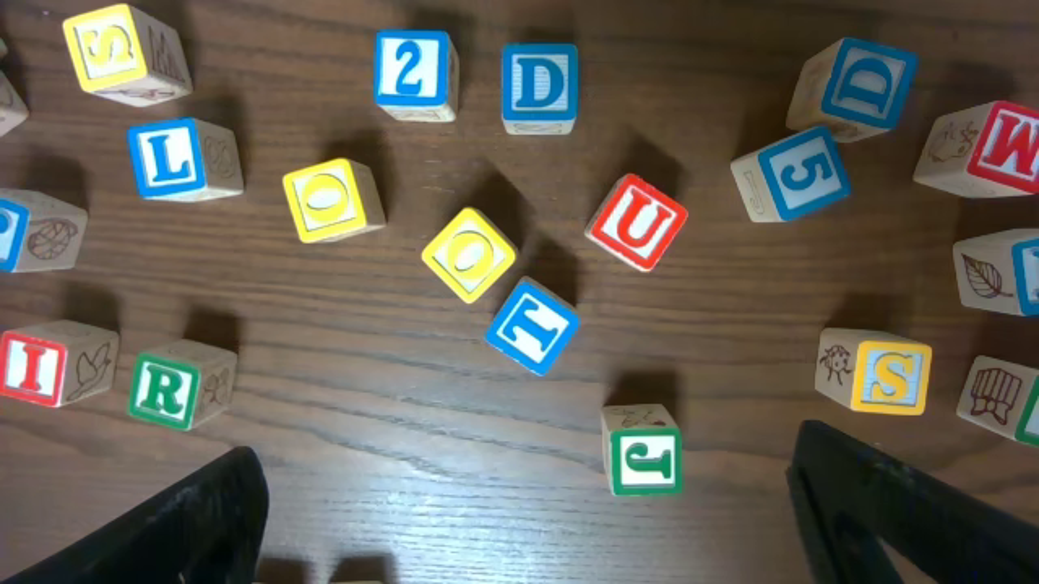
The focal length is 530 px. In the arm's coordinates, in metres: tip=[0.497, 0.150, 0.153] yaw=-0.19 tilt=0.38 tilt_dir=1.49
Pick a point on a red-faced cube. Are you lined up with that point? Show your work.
Red-faced cube: pixel (637, 224)
Spot straight below the gripper: (528, 358)
Error right in the image ≈ 0.044 m
Error up in the image ≈ 0.056 m
Image right, in the arm's axes = (cos(yaw), sin(yaw)) = (cos(-0.19), sin(-0.19)) = (0.982, -0.189)
Image up, in the arm's axes = (-sin(yaw), cos(yaw)) = (0.189, 0.982)
Move = error right × image right + error up × image up = 0.044 × (0.982, -0.189) + 0.056 × (0.189, 0.982) = (0.054, 0.047) m
Target = tip + move = (0.497, 0.150) + (0.054, 0.047) = (0.551, 0.197) m
Distance to move = √(0.054² + 0.047²) = 0.072 m
Lined up (within 0.02 m)? 0.072 ≥ 0.02, so no
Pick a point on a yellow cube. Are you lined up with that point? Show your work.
Yellow cube: pixel (471, 253)
Spot straight below the gripper: (528, 358)
Error right in the image ≈ -0.023 m
Error up in the image ≈ 0.044 m
Image right, in the arm's axes = (cos(yaw), sin(yaw)) = (cos(-0.19), sin(-0.19)) = (0.982, -0.189)
Image up, in the arm's axes = (-sin(yaw), cos(yaw)) = (0.189, 0.982)
Move = error right × image right + error up × image up = -0.023 × (0.982, -0.189) + 0.044 × (0.189, 0.982) = (-0.014, 0.048) m
Target = tip + move = (0.497, 0.150) + (-0.014, 0.048) = (0.483, 0.198) m
Distance to move = √((-0.014)² + 0.048²) = 0.050 m
Lined up (within 0.02 m)? 0.050 ≥ 0.02, so no
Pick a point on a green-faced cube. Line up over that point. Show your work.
Green-faced cube: pixel (185, 370)
Spot straight below the gripper: (528, 358)
Error right in the image ≈ -0.149 m
Error up in the image ≈ -0.007 m
Image right, in the arm's axes = (cos(yaw), sin(yaw)) = (cos(-0.19), sin(-0.19)) = (0.982, -0.189)
Image up, in the arm's axes = (-sin(yaw), cos(yaw)) = (0.189, 0.982)
Move = error right × image right + error up × image up = -0.149 × (0.982, -0.189) + (-0.007) × (0.189, 0.982) = (-0.148, 0.021) m
Target = tip + move = (0.497, 0.150) + (-0.148, 0.021) = (0.349, 0.171) m
Distance to move = √((-0.148)² + 0.021²) = 0.149 m
Lined up before the move (within 0.02 m)? 0.149 ≥ 0.02, so no
